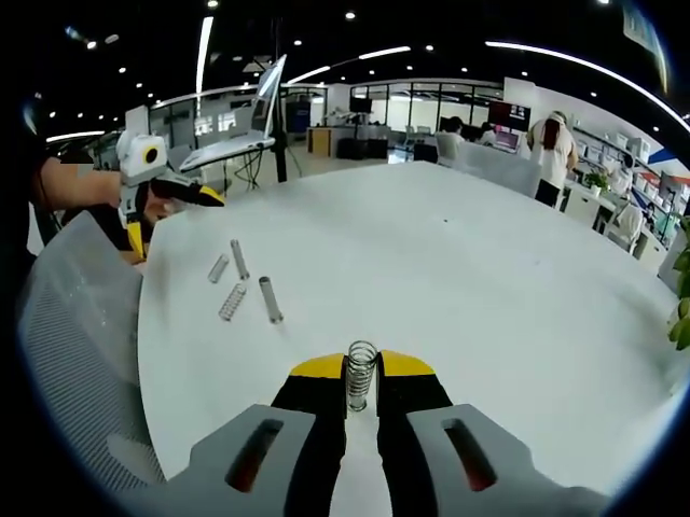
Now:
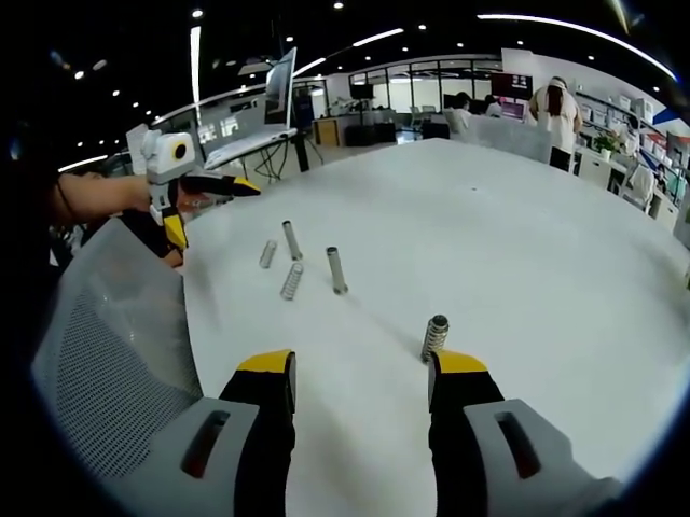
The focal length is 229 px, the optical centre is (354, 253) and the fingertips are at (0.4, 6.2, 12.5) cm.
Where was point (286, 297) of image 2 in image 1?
[224, 317]
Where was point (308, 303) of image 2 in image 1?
[243, 327]
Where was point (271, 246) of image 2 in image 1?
[223, 260]
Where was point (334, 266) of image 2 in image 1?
[267, 296]
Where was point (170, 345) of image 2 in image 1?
[122, 343]
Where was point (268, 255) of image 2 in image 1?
[219, 270]
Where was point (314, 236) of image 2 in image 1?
[266, 255]
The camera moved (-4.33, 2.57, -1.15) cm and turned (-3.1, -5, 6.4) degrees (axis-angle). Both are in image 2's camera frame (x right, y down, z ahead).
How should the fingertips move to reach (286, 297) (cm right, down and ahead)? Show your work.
Same point in image 1: (224, 317)
Lens distortion: too large to triangulate
Depth ≈ 25.8 cm
Right of the camera ≈ -8.0 cm
Down from the camera ≈ 5.2 cm
Offset = (right, down, depth) - fingertips = (-8.0, 5.2, 25.8) - (0.4, 6.2, 12.5) = (-8.4, -1.0, 13.3) cm
Between the fingers? no
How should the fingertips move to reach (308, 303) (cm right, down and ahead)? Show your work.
Same point in image 1: (243, 327)
Lens distortion: too large to triangulate
Depth ≈ 25.1 cm
Right of the camera = (x - centre x) × depth / focal length = (308 - 354) × 25.1 / 229 = -5.0 cm
Down from the camera = (y - centre y) × depth / focal length = (303 - 253) × 25.1 / 229 = 5.5 cm
Offset = (right, down, depth) - fingertips = (-5.0, 5.5, 25.1) - (0.4, 6.2, 12.5) = (-5.4, -0.7, 12.6) cm
Between the fingers? no
